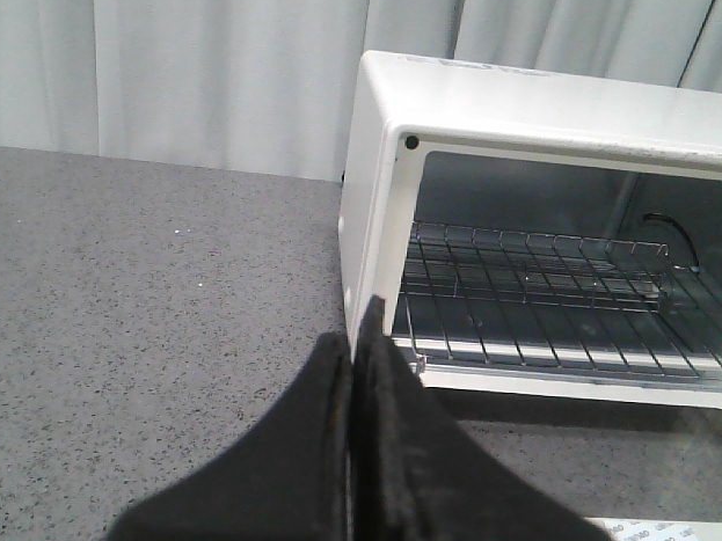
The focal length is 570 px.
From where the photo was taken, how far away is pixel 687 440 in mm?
414

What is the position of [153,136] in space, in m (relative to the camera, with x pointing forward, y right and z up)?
(0.704, -0.258, 0.167)

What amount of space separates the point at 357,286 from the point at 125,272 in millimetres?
240

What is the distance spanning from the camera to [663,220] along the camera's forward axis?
527 mm

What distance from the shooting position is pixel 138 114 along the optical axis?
688 millimetres

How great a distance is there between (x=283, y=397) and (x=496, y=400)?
358 millimetres

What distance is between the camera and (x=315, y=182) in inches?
28.94

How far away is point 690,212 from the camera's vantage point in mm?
499

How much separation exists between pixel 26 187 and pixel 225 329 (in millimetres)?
331

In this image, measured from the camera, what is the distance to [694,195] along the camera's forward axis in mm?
483

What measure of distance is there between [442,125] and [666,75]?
0.565m

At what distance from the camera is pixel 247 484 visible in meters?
0.064

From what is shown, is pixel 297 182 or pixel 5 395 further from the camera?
pixel 297 182

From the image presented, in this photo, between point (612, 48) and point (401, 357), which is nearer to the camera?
point (401, 357)

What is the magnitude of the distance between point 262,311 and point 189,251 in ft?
0.384

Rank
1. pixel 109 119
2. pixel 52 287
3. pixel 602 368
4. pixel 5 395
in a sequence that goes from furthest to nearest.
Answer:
pixel 109 119 > pixel 52 287 > pixel 602 368 > pixel 5 395

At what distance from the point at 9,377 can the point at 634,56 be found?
744mm

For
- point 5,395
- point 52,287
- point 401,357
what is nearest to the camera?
point 401,357

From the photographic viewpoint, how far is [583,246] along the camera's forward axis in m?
0.571

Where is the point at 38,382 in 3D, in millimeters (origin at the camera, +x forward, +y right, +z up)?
(382, -213, -74)

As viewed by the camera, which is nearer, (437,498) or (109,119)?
(437,498)

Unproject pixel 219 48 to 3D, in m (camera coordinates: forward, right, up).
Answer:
(0.660, -0.166, 0.261)

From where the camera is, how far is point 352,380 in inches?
4.67
